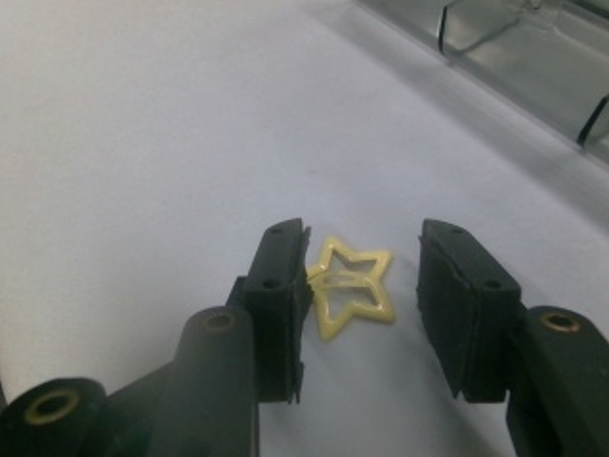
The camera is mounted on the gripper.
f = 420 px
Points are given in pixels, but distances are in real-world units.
need distance pixel column 285, row 138 to pixel column 440, row 106

The straight-line distance between pixel column 285, row 138 and pixel column 440, row 106 is 57 mm.

Could you estimate how far pixel column 308, row 50 is from the camera?

Pixel column 308, row 50 sits 171 mm from the camera.

depth of pixel column 285, row 138

As far as I can tell, pixel column 285, row 138 is 147 mm from the camera.

Depth reading at pixel column 115, row 33?

The distance between the camera and pixel column 115, row 33 comes out to 195 mm.

Please report how much more distance separates the camera from pixel column 447, row 48 than from pixel column 306, row 209.

From the camera, pixel column 447, row 48 is more distant than pixel column 306, row 209 by 31 mm.

Please tell me the depth of pixel column 440, row 106 as seen from the camera.

Measured from the camera, pixel column 440, row 106 is 146 mm away.

Depth of pixel column 323, row 148 from the viewer?

The depth of pixel column 323, row 148 is 143 mm.

I'd like to know the distance between pixel column 447, row 48 and pixel column 115, row 33.

In the real scene, pixel column 447, row 48 and pixel column 115, row 33 are separated by 149 mm, point to point.

